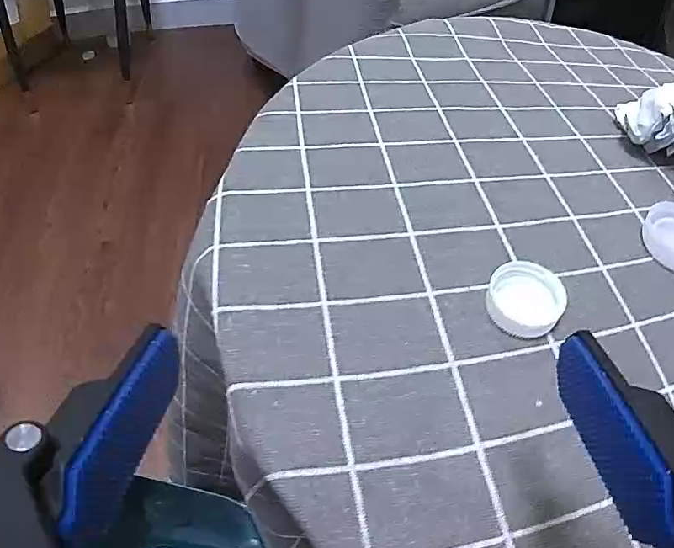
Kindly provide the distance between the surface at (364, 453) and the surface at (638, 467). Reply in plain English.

It's about 9.4 centimetres.

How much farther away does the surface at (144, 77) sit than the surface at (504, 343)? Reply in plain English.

Something like 111.9 centimetres.

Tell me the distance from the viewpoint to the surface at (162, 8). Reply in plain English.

Close to 145.8 centimetres.

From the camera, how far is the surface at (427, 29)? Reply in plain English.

Roughly 35.1 centimetres from the viewpoint.

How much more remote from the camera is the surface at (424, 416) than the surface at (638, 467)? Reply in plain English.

Estimated 9.0 centimetres.

